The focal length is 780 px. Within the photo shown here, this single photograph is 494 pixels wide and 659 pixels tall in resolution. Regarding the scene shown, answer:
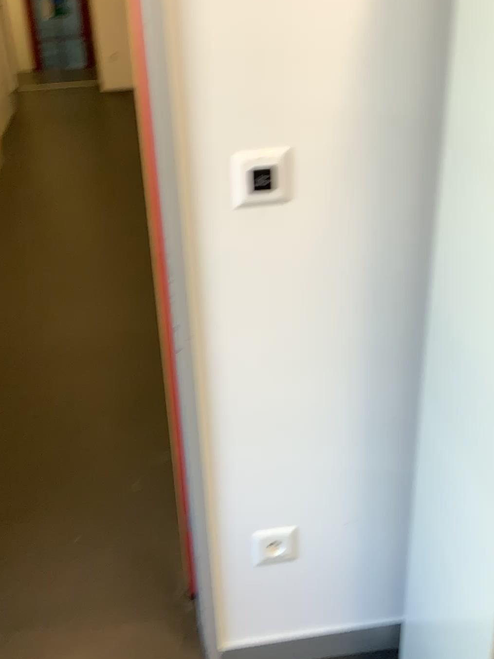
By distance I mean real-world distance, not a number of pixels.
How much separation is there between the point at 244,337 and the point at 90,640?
37.1 inches

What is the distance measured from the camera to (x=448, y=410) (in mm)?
1300

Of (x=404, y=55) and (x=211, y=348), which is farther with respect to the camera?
(x=211, y=348)

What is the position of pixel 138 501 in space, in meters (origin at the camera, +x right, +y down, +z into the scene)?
(-0.33, 0.52, 2.33)

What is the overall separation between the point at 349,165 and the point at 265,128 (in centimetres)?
16

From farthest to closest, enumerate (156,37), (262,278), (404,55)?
1. (262,278)
2. (404,55)
3. (156,37)

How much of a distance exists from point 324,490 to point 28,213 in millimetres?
3718

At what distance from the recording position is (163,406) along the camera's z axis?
8.67 feet

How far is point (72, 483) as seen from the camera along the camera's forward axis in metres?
2.41

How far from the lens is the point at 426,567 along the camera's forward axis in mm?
1495

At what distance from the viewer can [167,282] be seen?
4.58ft

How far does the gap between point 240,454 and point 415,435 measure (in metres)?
0.34

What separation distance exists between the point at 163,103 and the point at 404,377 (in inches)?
27.5

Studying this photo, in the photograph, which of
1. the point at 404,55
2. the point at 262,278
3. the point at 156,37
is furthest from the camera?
the point at 262,278

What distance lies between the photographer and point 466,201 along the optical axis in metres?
1.14

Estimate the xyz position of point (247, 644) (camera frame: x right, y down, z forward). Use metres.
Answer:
(0.00, 0.72, 1.77)

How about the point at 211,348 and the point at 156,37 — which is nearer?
the point at 156,37

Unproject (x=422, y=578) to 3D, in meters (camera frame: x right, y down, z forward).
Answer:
(0.34, 0.48, 1.53)

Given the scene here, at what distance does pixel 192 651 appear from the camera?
71.6 inches

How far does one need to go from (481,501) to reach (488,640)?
23 centimetres

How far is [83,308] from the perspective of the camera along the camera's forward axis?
3560 mm

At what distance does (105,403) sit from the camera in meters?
2.82
